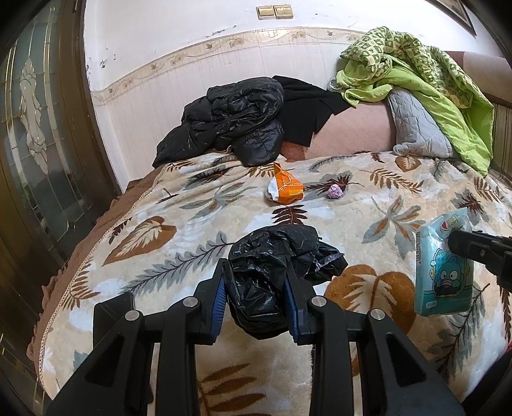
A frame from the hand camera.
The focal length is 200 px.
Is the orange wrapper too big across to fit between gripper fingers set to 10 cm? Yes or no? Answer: no
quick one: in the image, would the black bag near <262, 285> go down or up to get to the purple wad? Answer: up
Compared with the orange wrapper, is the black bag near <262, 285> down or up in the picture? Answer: down
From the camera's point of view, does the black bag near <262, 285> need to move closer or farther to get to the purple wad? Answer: farther
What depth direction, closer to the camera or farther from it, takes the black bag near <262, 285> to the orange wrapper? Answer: farther
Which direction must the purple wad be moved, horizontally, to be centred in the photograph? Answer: left
